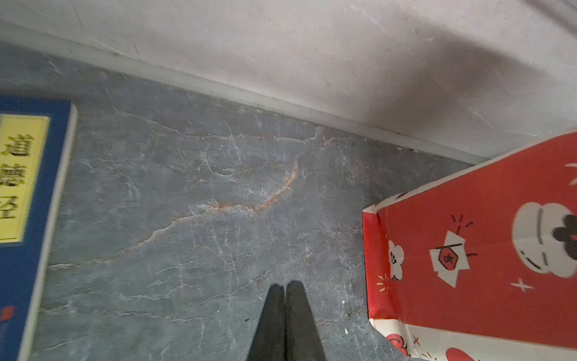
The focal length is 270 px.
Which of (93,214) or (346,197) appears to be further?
(346,197)

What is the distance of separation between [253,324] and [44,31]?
330 mm

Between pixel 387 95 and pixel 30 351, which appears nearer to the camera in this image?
pixel 30 351

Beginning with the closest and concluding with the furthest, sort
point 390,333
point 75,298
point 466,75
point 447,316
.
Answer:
point 75,298
point 447,316
point 390,333
point 466,75

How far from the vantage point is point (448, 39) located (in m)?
0.28

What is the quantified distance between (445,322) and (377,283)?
84 mm

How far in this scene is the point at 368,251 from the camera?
0.33m

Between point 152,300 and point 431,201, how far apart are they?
9.90 inches

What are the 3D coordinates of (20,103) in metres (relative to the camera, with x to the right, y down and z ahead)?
(-0.215, -0.058, 0.212)

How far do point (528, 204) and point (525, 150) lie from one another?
3.4cm

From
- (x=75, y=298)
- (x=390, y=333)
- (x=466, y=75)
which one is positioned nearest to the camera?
(x=75, y=298)

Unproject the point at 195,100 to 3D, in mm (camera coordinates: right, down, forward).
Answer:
(-102, -84, 293)

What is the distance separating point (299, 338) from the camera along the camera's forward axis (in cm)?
6.9

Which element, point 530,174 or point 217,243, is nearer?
point 530,174

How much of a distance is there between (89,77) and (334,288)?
31.4cm

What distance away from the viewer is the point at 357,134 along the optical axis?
0.40 metres

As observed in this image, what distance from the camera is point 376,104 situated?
37.6 cm

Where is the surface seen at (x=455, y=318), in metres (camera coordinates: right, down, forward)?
(0.132, 0.100, 0.230)

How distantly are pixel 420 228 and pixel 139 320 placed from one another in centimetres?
24.9

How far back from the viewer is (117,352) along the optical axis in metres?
0.21

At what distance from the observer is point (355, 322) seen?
0.30 metres

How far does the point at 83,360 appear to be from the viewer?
204mm

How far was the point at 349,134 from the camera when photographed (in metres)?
0.38
